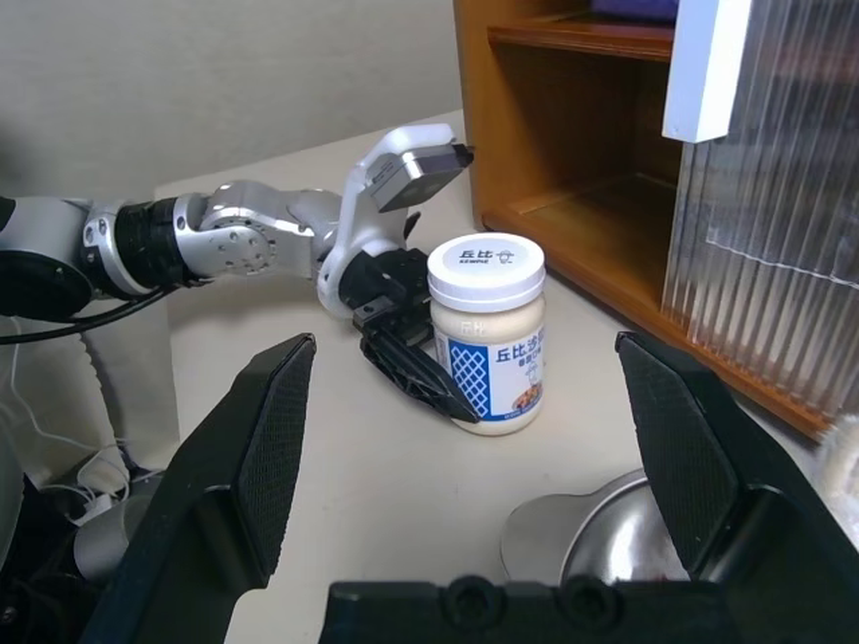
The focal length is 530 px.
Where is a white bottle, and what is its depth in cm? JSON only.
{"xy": [487, 275], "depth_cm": 23.7}
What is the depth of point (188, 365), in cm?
35.7
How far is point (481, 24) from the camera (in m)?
0.35
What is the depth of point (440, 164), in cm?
26.4
